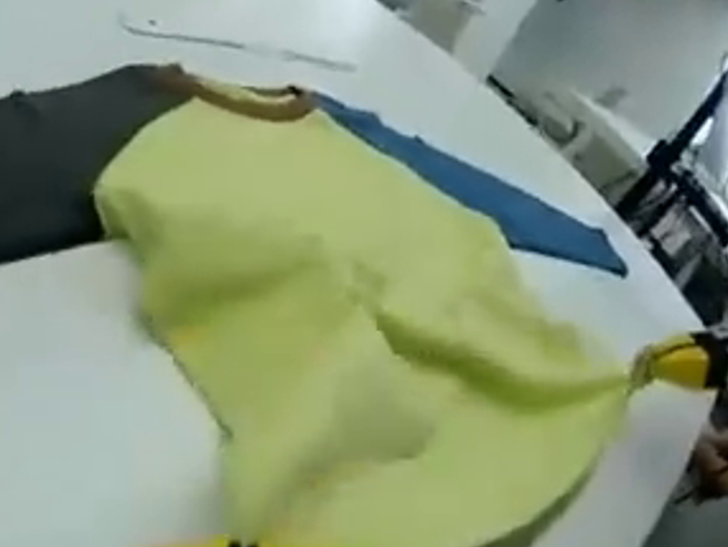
Need the camera-distance difference: the spot at pixel column 484, row 199 minus the spot at pixel column 306, row 192. Roughly is fine. Tell me briefly.
Answer: 0.17 metres behind.
Tell me: the spot at pixel column 556, row 24 or the spot at pixel column 546, row 492, which is nearer the camera? Answer in a sentence.
Answer: Pretty sure it's the spot at pixel column 546, row 492.
How far away does the spot at pixel column 322, row 141 sit from the point where this was shot? Roughly is fine. Answer in a sentence.
Answer: The camera is 0.43 metres from the spot at pixel column 322, row 141.
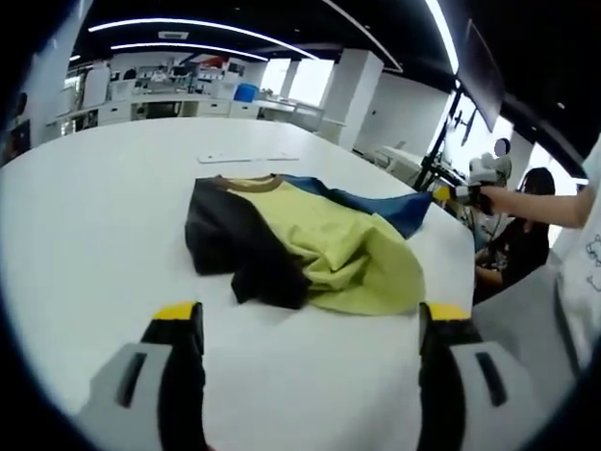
Need the camera-distance difference: the spot at pixel column 279, row 213 minus the spot at pixel column 377, row 250. Roughly is fine. Tell me briefly.
Answer: 0.10 metres behind.
Tell me: the spot at pixel column 403, row 188 or the spot at pixel column 270, row 74, which is nearer the camera? Answer in a sentence.
Answer: Pretty sure it's the spot at pixel column 403, row 188.
How far away does the spot at pixel column 437, row 148 sit from the point where this was shot? Roughly is fine. Answer in a sentence.
Answer: The camera is 0.81 metres from the spot at pixel column 437, row 148.
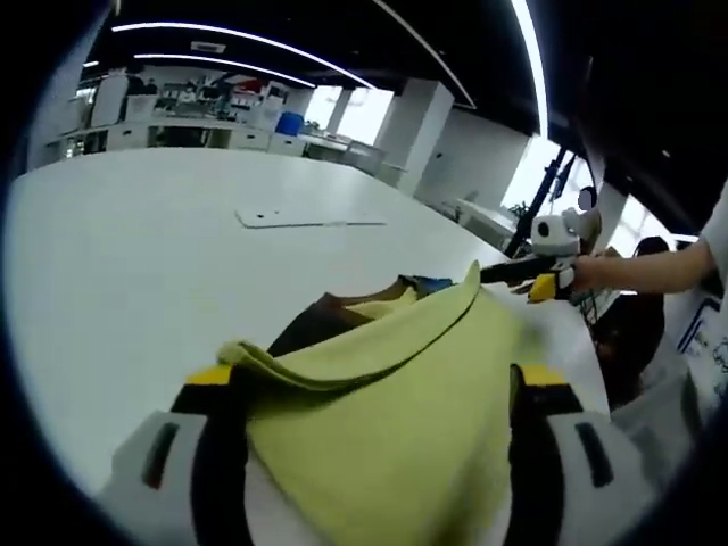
Need the camera-distance difference: the spot at pixel column 571, row 348 minus the spot at pixel column 201, row 316. Roughly is fine. Tell me briefly.
Answer: 0.18 metres behind.
Tell me: the spot at pixel column 276, row 131 or the spot at pixel column 429, row 399, which is nearer the camera? Answer in a sentence.
Answer: Pretty sure it's the spot at pixel column 429, row 399.
How far away does the spot at pixel column 216, row 158 sit from the point where this was shot? Roughly is fine. Answer in a sentence.
Answer: The camera is 0.52 metres from the spot at pixel column 216, row 158.
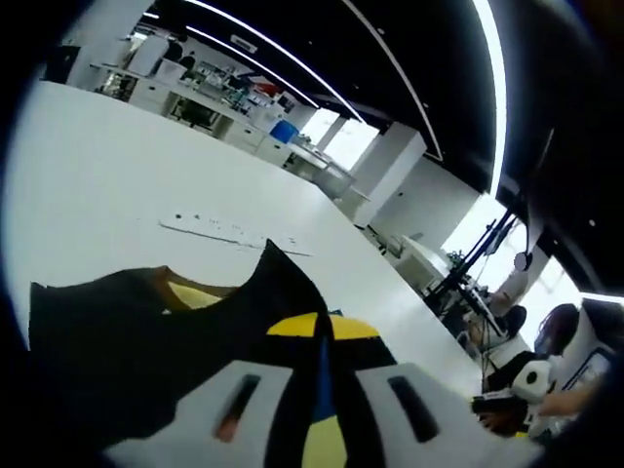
Need the camera-distance difference: the spot at pixel column 397, row 181 minus the spot at pixel column 307, row 189. Roughly is fine. Tell me briefly.
Answer: 3.65 metres behind.
Tell me: the spot at pixel column 349, row 160 or the spot at pixel column 156, row 130, which is nearer the camera? Answer in a sentence.
Answer: Pretty sure it's the spot at pixel column 156, row 130.
How far away does the spot at pixel column 347, row 220 sit from the point where this was shot? Roughly is fine. Answer in a sentence.
Answer: The camera is 0.91 metres from the spot at pixel column 347, row 220.
